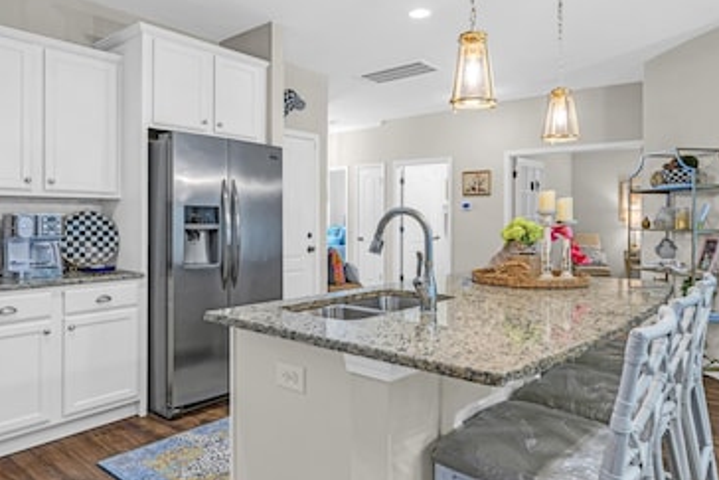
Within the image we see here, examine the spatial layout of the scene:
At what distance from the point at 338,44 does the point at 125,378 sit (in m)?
3.03

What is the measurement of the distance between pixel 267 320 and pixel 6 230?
90.0 inches

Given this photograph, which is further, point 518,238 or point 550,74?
point 550,74

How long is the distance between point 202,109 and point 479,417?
2726mm

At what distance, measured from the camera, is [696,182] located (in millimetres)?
4063

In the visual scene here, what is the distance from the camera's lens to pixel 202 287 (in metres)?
3.33

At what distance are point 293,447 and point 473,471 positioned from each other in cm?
56

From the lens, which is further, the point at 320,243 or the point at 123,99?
the point at 320,243

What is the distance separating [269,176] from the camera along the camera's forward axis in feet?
12.3

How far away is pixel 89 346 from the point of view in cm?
302

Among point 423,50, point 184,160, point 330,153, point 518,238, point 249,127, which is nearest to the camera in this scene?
point 518,238

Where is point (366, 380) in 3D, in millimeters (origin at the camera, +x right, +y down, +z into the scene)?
(16, 369, 1447)

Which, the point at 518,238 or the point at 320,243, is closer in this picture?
the point at 518,238

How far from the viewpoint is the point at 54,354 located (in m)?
2.88

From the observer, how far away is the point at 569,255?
2.59 meters

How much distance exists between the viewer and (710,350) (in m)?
4.26

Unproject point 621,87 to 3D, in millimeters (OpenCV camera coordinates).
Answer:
(2818, -1659, 5750)

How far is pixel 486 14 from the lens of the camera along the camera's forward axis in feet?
12.5

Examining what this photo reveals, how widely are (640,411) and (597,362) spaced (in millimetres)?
886

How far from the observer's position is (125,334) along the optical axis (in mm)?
3193

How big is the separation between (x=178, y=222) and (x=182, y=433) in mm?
1208

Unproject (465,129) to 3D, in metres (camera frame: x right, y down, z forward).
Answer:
(1.36, -1.45, 6.89)

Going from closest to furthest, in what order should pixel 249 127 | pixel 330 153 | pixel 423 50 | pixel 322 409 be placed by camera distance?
pixel 322 409 < pixel 249 127 < pixel 423 50 < pixel 330 153
